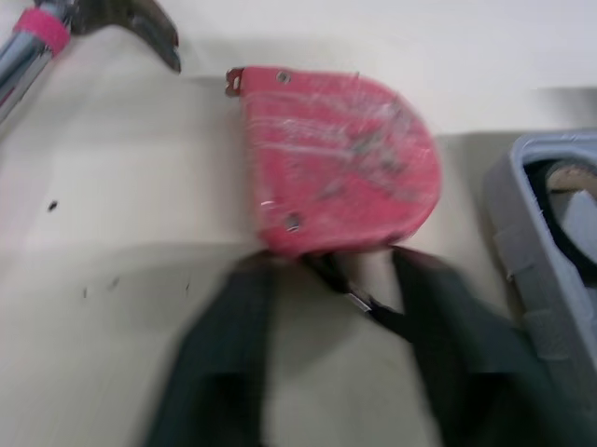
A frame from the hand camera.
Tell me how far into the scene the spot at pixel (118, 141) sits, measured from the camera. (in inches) About 4.2 inches
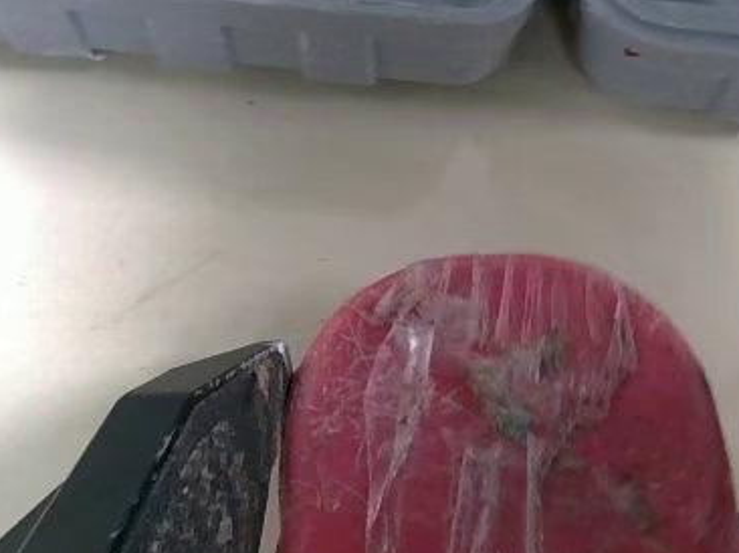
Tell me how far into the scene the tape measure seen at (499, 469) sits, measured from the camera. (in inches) About 3.6 inches
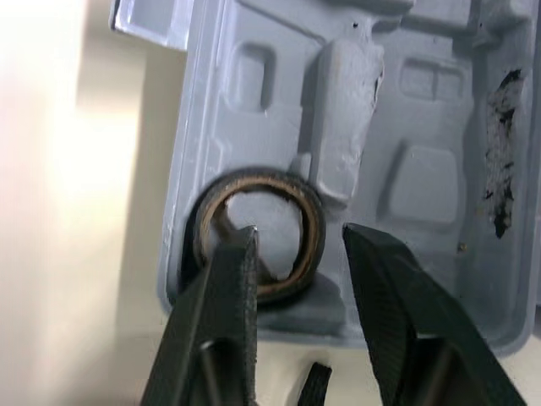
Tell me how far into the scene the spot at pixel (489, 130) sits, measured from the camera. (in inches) About 4.7 inches
